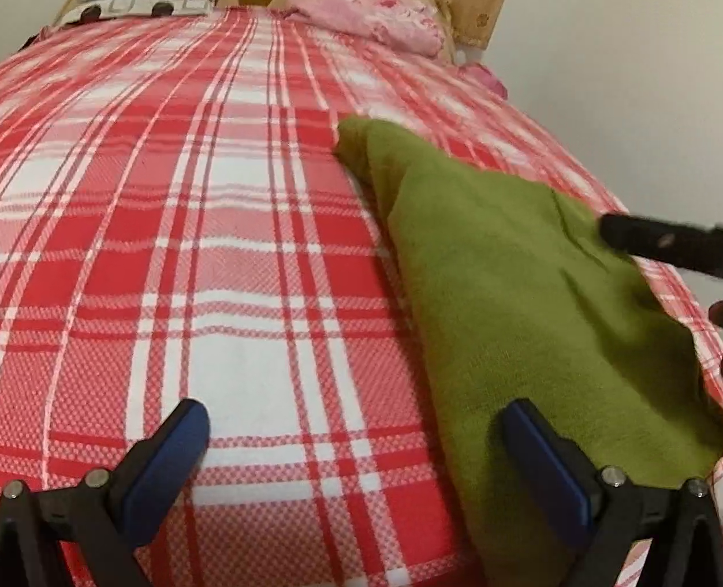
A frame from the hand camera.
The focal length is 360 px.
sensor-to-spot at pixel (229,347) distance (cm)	13.4
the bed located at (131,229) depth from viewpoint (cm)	15.8
